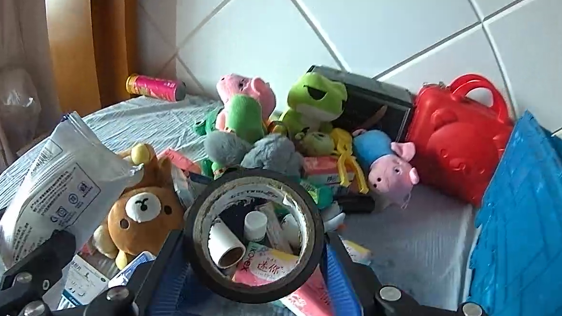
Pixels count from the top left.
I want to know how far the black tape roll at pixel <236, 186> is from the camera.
0.127m.
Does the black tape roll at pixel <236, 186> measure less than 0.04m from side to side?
No.
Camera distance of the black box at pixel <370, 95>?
0.640m.
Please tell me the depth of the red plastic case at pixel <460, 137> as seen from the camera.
0.531m.
